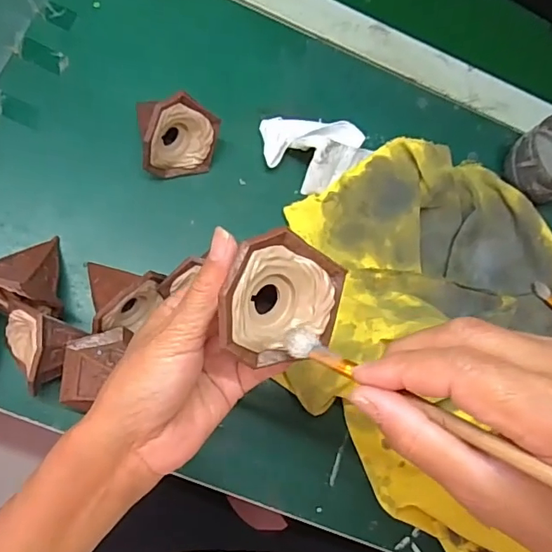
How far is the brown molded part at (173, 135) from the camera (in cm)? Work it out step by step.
Opposite edges: (180, 91), (180, 176)
True size ≈ 6.7 cm
Size in the image = 176 - 91 = 85 px
Focal length ≈ 490 px
Depth = focal length · true size / size in the image = 490 · 6.7 / 85 = 38.6 cm
